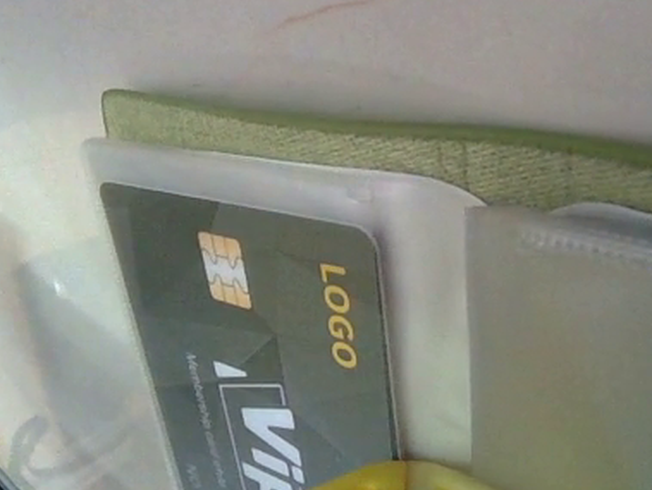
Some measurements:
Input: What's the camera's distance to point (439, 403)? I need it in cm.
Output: 8.4 centimeters.
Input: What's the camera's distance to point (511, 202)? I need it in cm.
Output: 7.0 centimeters.
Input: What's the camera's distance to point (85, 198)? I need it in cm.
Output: 16.0 centimeters.
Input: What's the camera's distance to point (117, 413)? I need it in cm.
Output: 20.1 centimeters.
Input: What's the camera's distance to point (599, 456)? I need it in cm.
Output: 7.1 centimeters.
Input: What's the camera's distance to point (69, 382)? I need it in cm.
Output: 22.4 centimeters.
